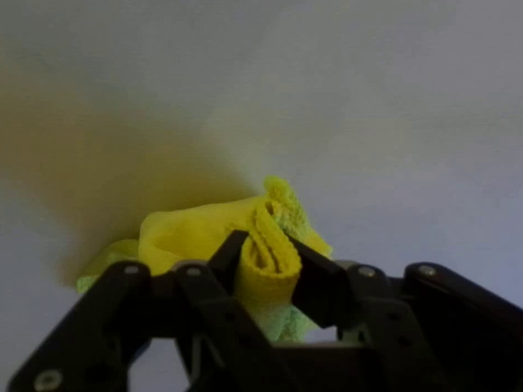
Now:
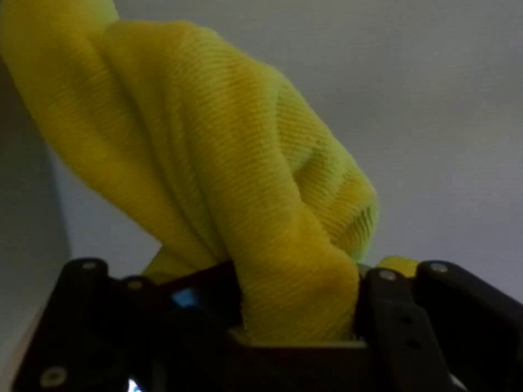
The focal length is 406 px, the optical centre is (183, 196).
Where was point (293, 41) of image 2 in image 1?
[48, 220]
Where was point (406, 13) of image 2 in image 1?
[120, 198]
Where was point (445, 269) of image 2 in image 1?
on the gripper
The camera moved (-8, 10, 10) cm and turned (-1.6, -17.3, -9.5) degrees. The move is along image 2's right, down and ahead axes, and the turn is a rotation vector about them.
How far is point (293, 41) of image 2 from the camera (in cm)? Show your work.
In image 1: (48, 220)
Lens distortion: small
With the camera's turn undone = (48, 220) rotated by (1.6, 17.3, 9.5) degrees = (174, 196)
Parallax in y = 196 - 41 = 155 px
Pixels from centre = 196 - 196 = 0 px
Depth = (focal length * move down - pixels from centre * move ahead) / parallax = (406 * 10 - 0 * 10) / 155 = (4060 - 0) / 155 = 4060 / 155 = 26.2 cm
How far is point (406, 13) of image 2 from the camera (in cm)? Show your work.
In image 1: (120, 198)
Lens distortion: small
With the camera's turn undone = (120, 198) rotated by (1.6, 17.3, 9.5) degrees = (244, 186)
Parallax in y = 186 - 13 = 173 px
Pixels from centre = 186 - 196 = -10 px
Depth = (focal length * move down - pixels from centre * move ahead) / parallax = (406 * 10 - (-10) * 10) / 173 = (4060 - (-100)) / 173 = 4160 / 173 = 24.0 cm
